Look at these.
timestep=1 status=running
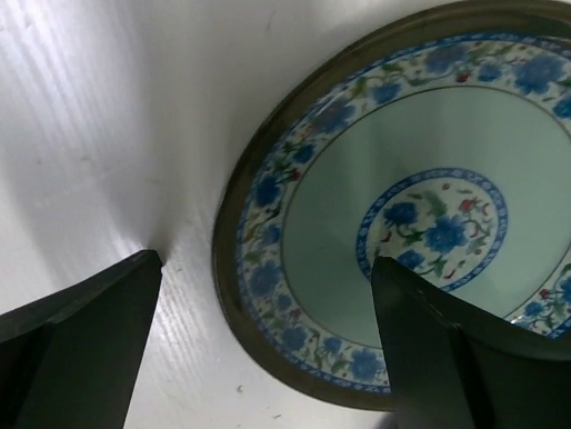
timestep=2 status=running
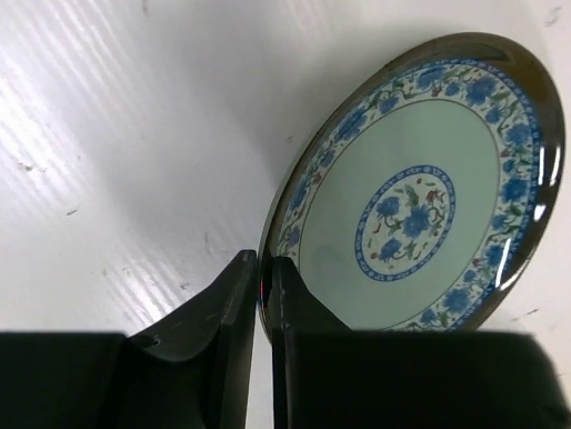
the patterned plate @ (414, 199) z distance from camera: 18.7 cm
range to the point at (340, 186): 17.4 cm
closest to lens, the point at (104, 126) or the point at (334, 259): The point at (104, 126)
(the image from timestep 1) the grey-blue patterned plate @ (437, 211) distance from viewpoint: 14.6 cm
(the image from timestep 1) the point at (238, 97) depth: 12.4 cm
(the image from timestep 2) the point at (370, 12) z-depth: 16.1 cm
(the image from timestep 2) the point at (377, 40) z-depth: 16.5 cm
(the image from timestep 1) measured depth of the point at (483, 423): 6.7 cm
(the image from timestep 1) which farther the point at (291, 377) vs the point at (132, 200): The point at (291, 377)
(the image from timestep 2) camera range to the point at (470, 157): 18.6 cm
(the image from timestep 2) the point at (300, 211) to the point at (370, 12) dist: 7.8 cm
